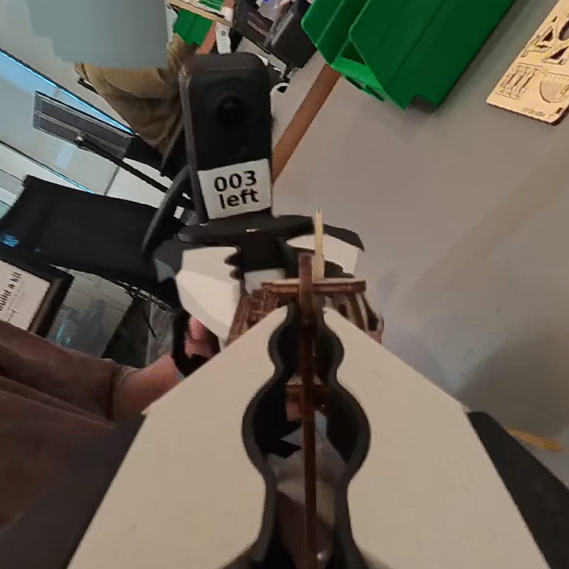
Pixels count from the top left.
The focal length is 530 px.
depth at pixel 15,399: 31.7 cm.
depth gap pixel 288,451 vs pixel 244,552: 25.3 cm.
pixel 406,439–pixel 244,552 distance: 3.4 cm.
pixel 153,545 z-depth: 6.8 cm.
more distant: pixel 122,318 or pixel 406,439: Pixel 122,318.
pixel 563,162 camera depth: 31.6 cm.
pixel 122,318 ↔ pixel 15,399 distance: 456.0 cm.
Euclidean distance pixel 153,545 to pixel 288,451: 26.2 cm.
